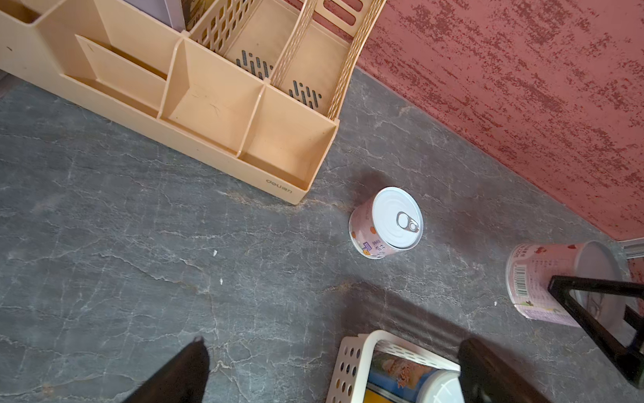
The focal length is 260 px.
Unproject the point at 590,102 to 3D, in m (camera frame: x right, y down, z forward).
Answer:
(0.450, -0.156, 0.418)

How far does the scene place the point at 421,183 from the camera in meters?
0.435

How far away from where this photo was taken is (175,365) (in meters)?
0.081

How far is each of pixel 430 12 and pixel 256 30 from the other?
266mm

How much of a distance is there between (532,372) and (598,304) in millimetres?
267

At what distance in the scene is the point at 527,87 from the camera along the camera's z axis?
0.433 metres

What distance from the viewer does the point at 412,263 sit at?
37.5 cm

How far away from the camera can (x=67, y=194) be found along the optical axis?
257mm

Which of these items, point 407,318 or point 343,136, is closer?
point 407,318

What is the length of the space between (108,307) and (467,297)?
0.447 metres

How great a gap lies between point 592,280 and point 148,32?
1.401 feet

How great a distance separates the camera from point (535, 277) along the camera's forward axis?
0.239 m

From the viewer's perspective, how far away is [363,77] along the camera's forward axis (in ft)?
1.523

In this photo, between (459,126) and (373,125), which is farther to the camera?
(459,126)

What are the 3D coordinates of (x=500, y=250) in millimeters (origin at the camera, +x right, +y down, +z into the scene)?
(322, 82, 453)

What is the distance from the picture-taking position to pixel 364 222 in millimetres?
317

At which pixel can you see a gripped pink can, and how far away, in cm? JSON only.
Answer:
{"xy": [535, 280], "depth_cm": 23.8}

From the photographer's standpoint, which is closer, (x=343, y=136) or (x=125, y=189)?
(x=125, y=189)
